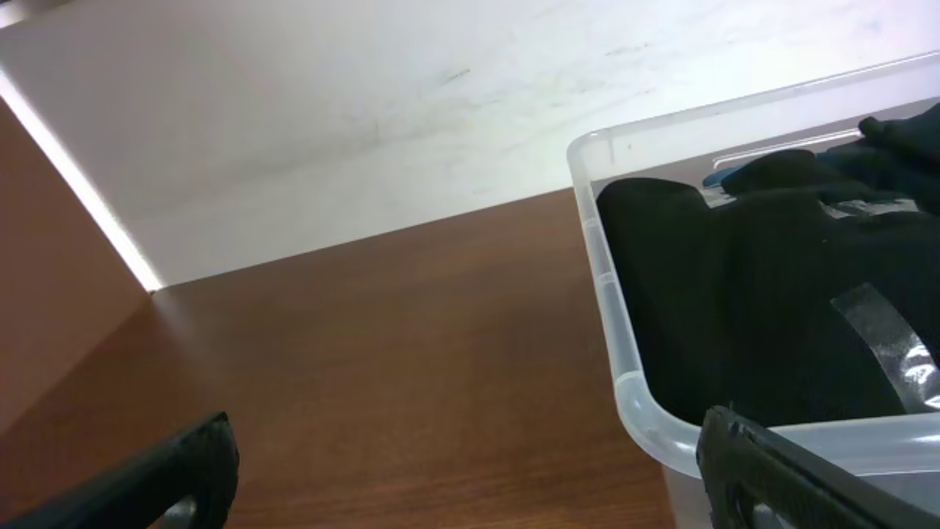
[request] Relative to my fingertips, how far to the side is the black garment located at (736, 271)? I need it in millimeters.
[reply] Something like 103 mm right.
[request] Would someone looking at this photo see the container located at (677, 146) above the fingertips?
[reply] Yes.
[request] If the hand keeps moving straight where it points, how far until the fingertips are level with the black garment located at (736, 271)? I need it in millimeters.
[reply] 94 mm or so.
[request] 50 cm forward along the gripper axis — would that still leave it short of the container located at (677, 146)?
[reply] no
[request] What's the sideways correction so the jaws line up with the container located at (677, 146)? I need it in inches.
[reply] It's 5.9 in right.
